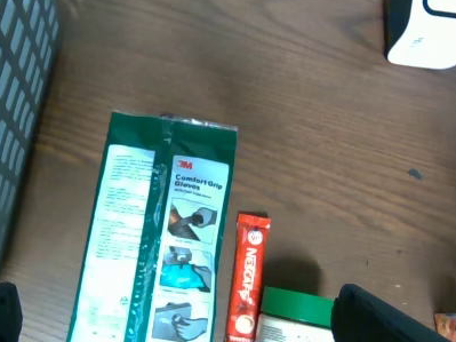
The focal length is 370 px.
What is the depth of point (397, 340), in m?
0.068
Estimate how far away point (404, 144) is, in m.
0.421
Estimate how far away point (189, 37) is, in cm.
44.0
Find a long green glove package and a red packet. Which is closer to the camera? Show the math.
Long green glove package: at (142, 325), depth ~ 34.3 cm
Red packet: at (254, 225), depth ~ 38.2 cm
Compare the depths: 34.3 < 38.2
Closer: long green glove package
